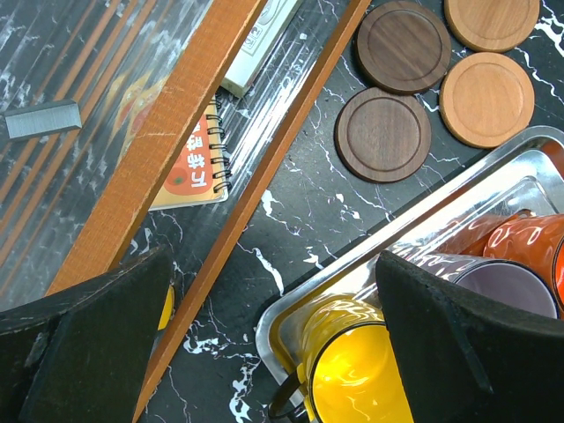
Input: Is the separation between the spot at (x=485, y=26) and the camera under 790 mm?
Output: yes
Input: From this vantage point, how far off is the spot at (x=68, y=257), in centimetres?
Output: around 15.4 cm
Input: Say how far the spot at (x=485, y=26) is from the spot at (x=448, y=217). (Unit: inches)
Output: around 7.2 in
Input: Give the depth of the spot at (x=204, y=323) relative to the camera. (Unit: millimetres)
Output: around 312 mm
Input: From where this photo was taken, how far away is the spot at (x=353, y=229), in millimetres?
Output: around 319 mm
